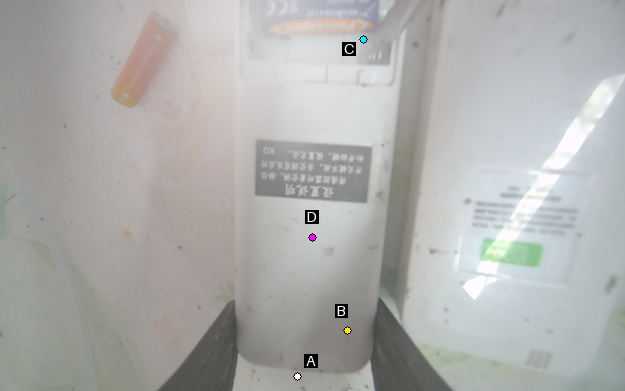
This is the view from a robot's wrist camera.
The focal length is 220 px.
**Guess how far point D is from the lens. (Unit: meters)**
approx. 0.073 m

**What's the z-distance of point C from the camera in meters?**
approx. 0.068 m

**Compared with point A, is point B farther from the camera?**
no

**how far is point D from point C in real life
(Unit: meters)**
approx. 0.061 m

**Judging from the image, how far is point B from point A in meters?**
approx. 0.066 m

